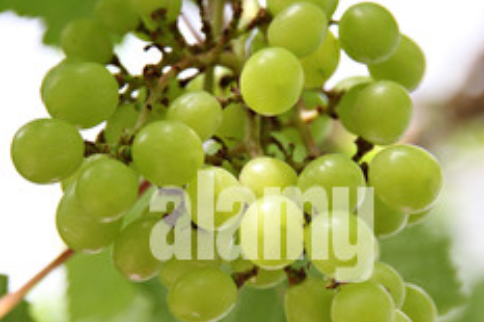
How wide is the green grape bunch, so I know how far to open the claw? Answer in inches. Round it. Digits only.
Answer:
4
